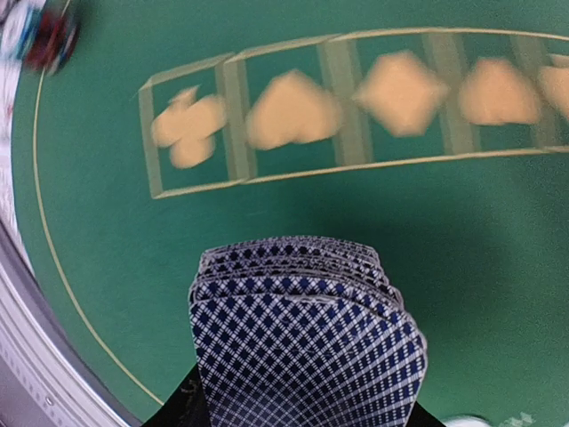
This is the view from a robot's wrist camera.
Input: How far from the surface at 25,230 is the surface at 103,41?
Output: ~5.4 in
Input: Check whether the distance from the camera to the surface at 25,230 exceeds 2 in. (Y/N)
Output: Y
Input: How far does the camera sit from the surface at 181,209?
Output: ~5.1 in
